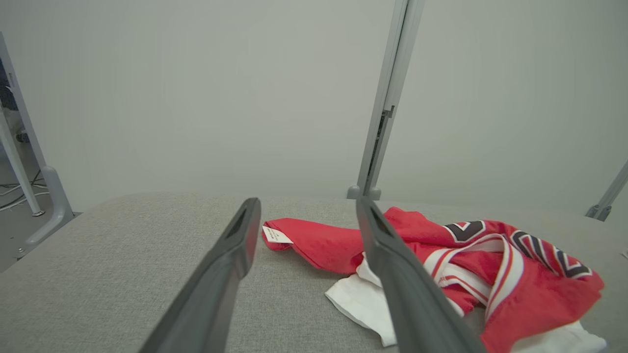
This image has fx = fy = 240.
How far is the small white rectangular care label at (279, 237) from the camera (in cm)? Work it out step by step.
True size ≈ 3.3 cm
Endpoints: (264, 233), (292, 241)
Size in pixels = √((292 - 264)² + (241 - 233)²) = 29 px
Distance = focal length × true size / size in pixels = 240 × 3.3 / 29 = 27.3 cm
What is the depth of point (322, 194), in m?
0.793
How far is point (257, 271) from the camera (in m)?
0.265
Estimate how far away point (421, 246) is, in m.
0.250
